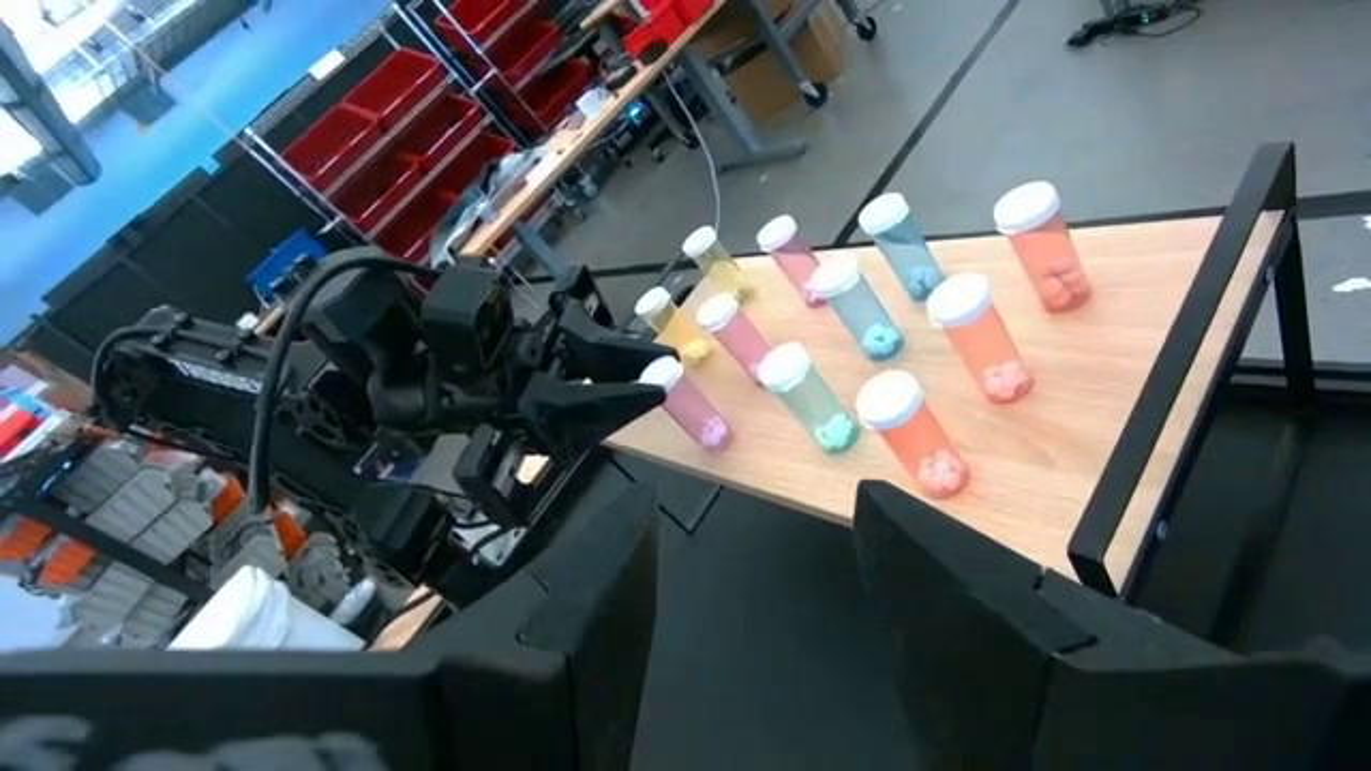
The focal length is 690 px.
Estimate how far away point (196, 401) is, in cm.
58.4
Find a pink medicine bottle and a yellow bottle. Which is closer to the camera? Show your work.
Pink medicine bottle: pixel (1031, 221), depth: about 30.4 cm
Yellow bottle: pixel (701, 247), depth: about 51.2 cm
Compare the depths: 30.4 < 51.2
Answer: pink medicine bottle
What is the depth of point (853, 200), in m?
2.709
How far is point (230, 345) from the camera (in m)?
0.517
